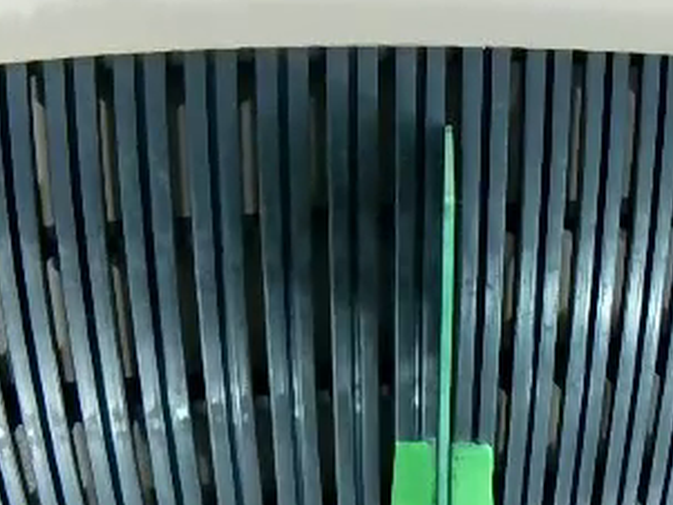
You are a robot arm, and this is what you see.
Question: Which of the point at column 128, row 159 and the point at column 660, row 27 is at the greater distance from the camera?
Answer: The point at column 660, row 27

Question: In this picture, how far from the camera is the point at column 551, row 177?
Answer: About 192 millimetres

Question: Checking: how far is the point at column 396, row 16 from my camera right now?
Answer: About 198 millimetres

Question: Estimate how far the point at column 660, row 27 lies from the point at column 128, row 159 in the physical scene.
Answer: About 147 millimetres

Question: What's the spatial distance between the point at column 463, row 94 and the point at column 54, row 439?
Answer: About 132 millimetres

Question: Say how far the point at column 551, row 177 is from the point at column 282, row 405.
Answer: About 88 millimetres

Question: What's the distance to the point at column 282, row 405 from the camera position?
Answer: About 198 millimetres

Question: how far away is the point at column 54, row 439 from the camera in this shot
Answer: About 192 millimetres

